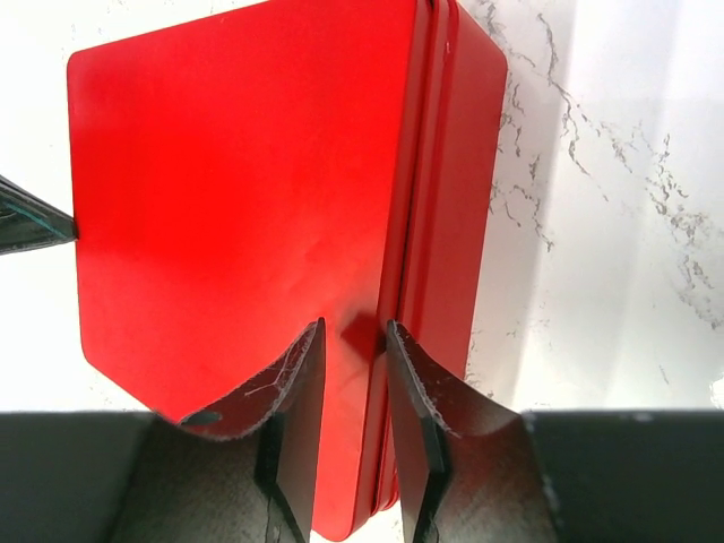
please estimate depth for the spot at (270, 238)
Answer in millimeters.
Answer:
The spot at (270, 238) sits about 177 mm away.
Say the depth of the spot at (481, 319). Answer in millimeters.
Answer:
That's 204 mm.
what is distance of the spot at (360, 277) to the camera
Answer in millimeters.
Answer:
Roughly 151 mm.
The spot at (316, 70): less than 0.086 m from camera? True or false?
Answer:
false
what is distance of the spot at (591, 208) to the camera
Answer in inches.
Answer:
Depth: 6.9 in.
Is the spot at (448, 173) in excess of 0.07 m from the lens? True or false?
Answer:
true
